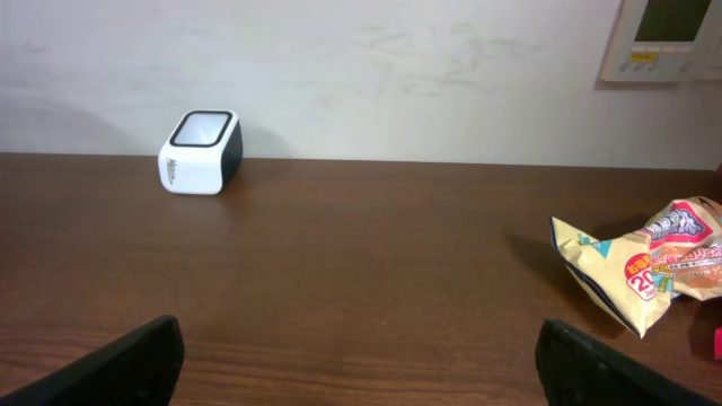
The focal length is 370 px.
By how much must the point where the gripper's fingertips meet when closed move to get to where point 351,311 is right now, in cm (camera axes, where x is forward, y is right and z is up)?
(23.3, -0.5, -6.4)

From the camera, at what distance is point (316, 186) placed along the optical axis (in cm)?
54.2

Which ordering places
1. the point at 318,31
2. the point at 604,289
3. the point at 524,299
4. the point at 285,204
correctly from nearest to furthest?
the point at 604,289 < the point at 524,299 < the point at 285,204 < the point at 318,31

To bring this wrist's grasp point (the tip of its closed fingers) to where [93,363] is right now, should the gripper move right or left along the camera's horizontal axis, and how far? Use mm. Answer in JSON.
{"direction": "left", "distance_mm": 48}

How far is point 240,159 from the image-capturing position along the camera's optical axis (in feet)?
1.99

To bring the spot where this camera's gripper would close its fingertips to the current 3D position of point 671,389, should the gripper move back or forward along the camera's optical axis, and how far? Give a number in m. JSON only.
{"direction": "back", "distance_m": 0.035}

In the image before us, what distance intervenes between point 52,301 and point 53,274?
4.6cm

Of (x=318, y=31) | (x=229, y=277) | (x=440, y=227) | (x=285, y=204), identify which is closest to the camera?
(x=229, y=277)

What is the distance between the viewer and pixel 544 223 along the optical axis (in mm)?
454

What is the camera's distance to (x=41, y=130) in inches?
25.44

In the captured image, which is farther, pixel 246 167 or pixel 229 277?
pixel 246 167

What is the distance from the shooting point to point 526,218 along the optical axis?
467mm

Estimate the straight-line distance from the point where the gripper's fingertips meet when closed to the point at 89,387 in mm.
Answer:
56

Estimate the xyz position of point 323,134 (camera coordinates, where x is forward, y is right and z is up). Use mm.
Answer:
(618, -58, 113)

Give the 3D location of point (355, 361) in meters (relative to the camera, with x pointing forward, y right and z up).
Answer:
(0.284, -0.001, -0.124)

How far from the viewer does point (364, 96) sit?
58.3 centimetres

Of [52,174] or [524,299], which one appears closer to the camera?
[524,299]

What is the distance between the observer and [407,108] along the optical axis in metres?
0.59

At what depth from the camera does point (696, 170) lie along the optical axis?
0.59 metres

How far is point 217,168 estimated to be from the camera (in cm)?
49.5

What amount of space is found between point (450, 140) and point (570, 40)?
0.715 ft

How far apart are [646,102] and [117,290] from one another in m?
0.74

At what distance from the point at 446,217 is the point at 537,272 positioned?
5.10 inches

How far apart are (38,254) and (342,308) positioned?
0.35 meters

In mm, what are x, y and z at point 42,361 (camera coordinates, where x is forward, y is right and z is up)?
(283, -246, -125)

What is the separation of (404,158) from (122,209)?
16.83 inches
